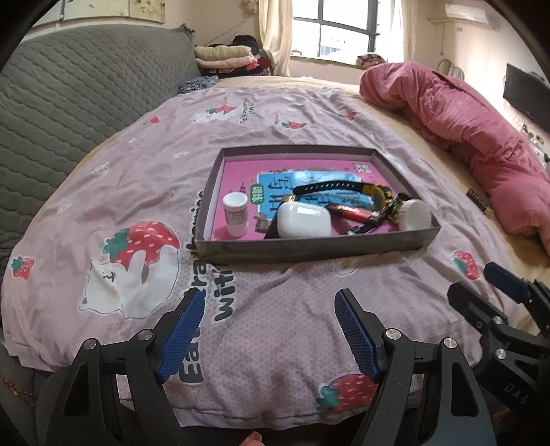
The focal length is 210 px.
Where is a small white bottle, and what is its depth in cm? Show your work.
Location: (234, 213)
Edge pixels: (224, 214), (248, 214)
Span in the image = 248 - 224 = 24 px
True span ≈ 2.5 cm
Distance from the camera = focal length * true span / span in the image = 210 * 2.5 / 24 = 21.9 cm
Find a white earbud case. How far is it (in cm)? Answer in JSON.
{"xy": [303, 219], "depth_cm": 21.1}
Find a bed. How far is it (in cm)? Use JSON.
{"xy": [137, 191], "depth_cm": 30.2}
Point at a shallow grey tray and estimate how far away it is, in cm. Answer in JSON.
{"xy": [309, 248], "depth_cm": 21.6}
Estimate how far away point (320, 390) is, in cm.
14.4
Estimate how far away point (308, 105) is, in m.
0.618
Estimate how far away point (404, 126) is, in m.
0.674
